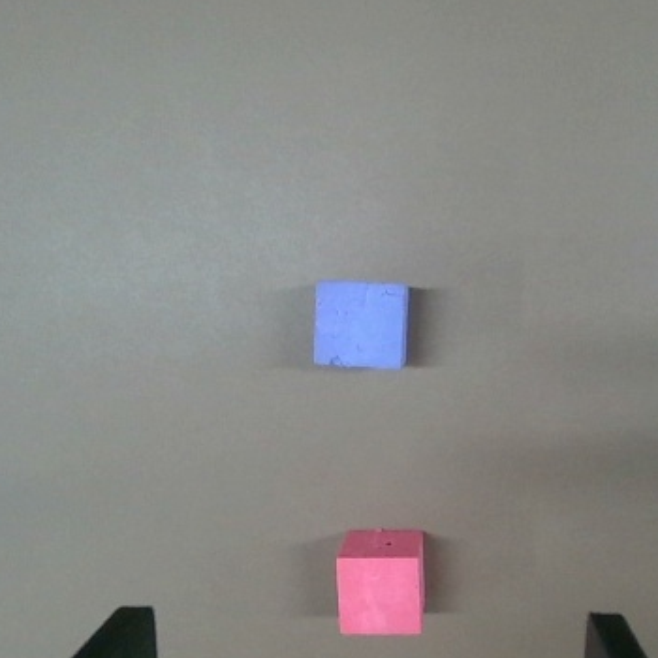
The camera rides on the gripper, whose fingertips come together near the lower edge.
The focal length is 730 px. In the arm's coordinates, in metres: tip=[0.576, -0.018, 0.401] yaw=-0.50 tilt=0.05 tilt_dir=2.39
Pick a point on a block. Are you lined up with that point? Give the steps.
Block: pixel (380, 563)
Spot straight below the gripper: (430, 418)
Gap right in the image ≈ -0.036 m
Gap up in the image ≈ -0.097 m
Image right, in the arm's axes = (cos(yaw), sin(yaw)) = (cos(-0.50), sin(-0.50)) = (0.878, -0.479)
Image up, in the arm's axes = (-sin(yaw), cos(yaw)) = (0.479, 0.878)
Move = gap right · image right + gap up · image up = -0.036 · (0.878, -0.479) + (-0.097) · (0.479, 0.878) = (-0.078, -0.068) m
New position = tip + move = (0.576, -0.018) + (-0.078, -0.068) = (0.498, -0.086) m
Length of the move = √((-0.078)² + (-0.068)²) = 0.103 m
Lined up (within 0.02 m)? 0.103 ≥ 0.02, so no
